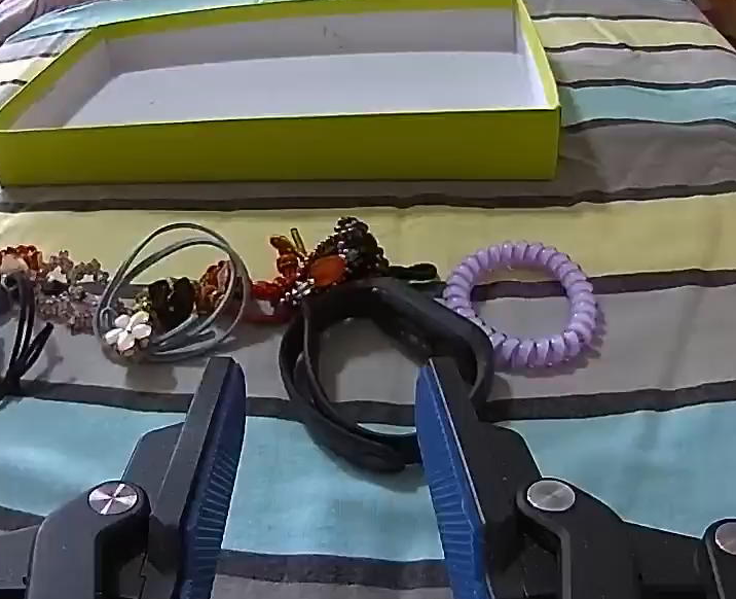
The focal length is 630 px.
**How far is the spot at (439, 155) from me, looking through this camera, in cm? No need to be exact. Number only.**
26

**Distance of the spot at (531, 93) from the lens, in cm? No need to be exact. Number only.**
31

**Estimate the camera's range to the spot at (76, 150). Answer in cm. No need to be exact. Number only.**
27

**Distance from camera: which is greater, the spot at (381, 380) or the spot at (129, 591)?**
spot at (381, 380)

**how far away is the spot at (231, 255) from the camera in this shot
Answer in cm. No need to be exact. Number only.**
21

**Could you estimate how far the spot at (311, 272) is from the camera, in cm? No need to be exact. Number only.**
20

